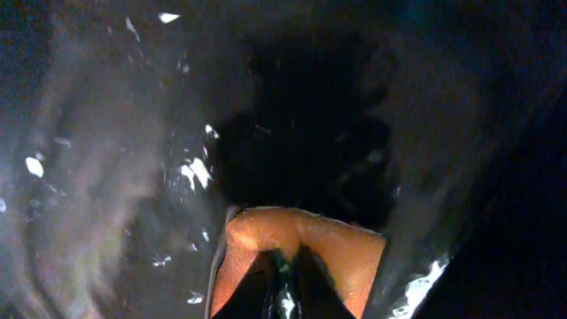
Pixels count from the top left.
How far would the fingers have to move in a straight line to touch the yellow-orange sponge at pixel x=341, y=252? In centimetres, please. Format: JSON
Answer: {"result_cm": 2.0}
